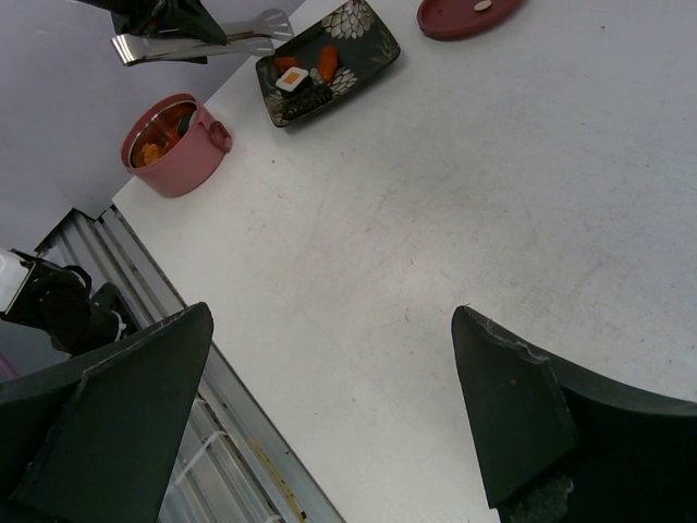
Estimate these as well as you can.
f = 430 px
- The spot at (x=370, y=125) is less than 30 cm from camera, true?
- no
- The spot at (x=618, y=194) is less than 82 cm from camera, true?
- yes
- The spot at (x=47, y=255) is less than 100 cm from camera, true?
- yes
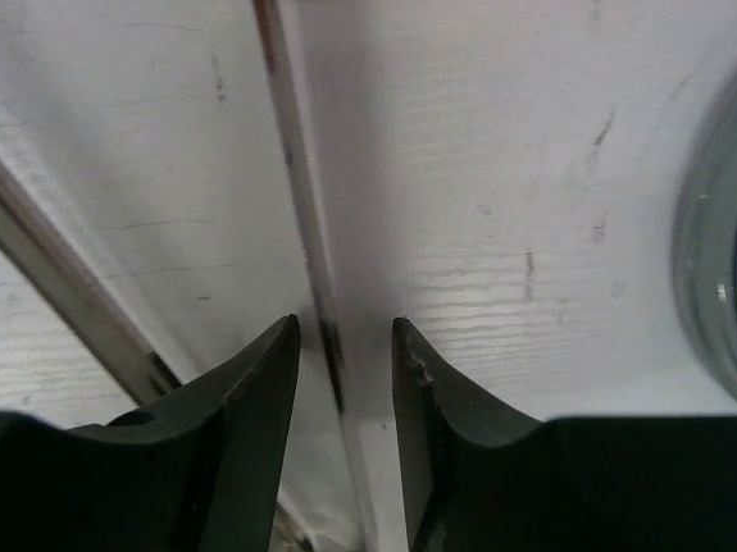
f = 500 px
- The spot at (x=144, y=131) is less than 8 cm from camera, true?
- no
- The spot at (x=308, y=76) is less than 6 cm from camera, true?
- no
- The spot at (x=731, y=243) is less than 30 cm from camera, true?
- yes
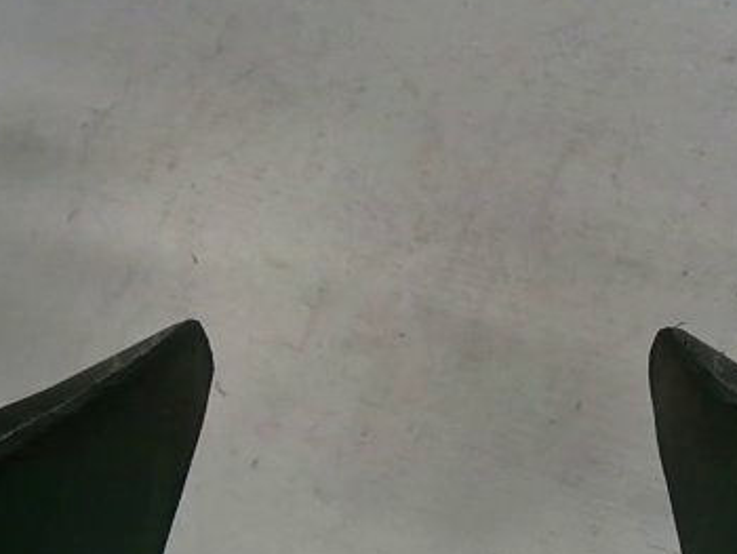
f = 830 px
- The spot at (x=653, y=36) is less than 10 cm from camera, true?
- no
- The spot at (x=167, y=243) is less than 70 cm from camera, true?
- yes
- The spot at (x=392, y=327) is less than 70 cm from camera, true?
- yes
